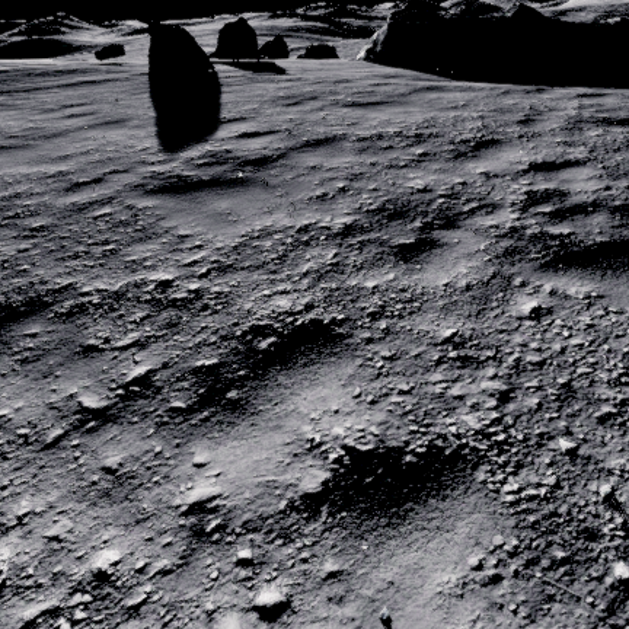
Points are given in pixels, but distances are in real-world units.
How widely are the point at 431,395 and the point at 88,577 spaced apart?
1544 millimetres

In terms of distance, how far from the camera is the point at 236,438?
90.9 inches

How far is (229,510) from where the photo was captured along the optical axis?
202 cm

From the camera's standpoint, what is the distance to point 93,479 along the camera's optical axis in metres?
2.26

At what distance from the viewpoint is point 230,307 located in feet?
10.5

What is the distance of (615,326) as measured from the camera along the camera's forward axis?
98.9 inches

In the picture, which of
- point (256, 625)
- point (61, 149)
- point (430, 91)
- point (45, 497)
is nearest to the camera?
point (256, 625)

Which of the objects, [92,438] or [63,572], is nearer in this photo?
[63,572]

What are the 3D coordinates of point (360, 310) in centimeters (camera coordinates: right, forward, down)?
(31, 298, -4)

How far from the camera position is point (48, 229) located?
4.66m

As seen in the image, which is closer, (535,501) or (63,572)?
(535,501)

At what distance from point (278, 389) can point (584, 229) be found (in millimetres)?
2725

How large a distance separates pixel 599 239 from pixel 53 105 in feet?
34.4

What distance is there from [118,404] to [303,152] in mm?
4147

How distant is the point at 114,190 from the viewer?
535 centimetres

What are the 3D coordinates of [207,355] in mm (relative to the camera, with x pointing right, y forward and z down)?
(-597, 2833, 220)

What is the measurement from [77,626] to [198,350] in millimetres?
1383

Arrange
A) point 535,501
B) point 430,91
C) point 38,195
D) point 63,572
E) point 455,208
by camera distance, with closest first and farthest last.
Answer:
point 535,501
point 63,572
point 455,208
point 38,195
point 430,91

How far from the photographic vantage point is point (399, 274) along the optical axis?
128 inches

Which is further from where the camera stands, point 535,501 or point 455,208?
point 455,208

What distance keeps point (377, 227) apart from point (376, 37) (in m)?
13.8

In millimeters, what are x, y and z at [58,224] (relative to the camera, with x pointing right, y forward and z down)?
(-2398, 4719, -888)

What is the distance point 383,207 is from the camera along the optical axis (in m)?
4.23
